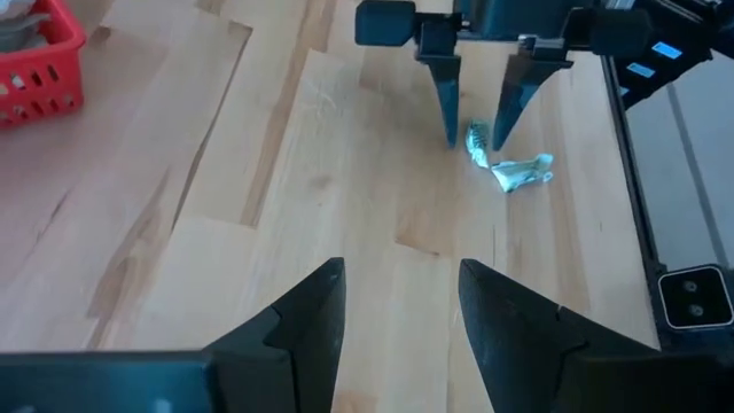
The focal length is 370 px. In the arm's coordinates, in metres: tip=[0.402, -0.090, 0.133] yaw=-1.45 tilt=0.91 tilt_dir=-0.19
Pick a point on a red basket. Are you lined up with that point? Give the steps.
Red basket: at (41, 95)
Spot straight below the gripper: (312, 340)
Error right in the image ≈ -0.155 m
Error up in the image ≈ 0.105 m
Image right, in the arm's axes = (cos(yaw), sin(yaw)) = (cos(-1.45), sin(-1.45)) = (0.121, -0.993)
Image up, in the arm's axes = (-sin(yaw), cos(yaw)) = (0.993, 0.121)
Move = error right * image right + error up * image up = -0.155 * (0.121, -0.993) + 0.105 * (0.993, 0.121) = (0.086, 0.167) m
Target = tip + move = (0.402, -0.090) + (0.086, 0.167) = (0.488, 0.077) m
Distance to move = sqrt(0.086^2 + 0.167^2) = 0.188 m
Lined up (within 0.02 m)? 0.188 >= 0.02, so no
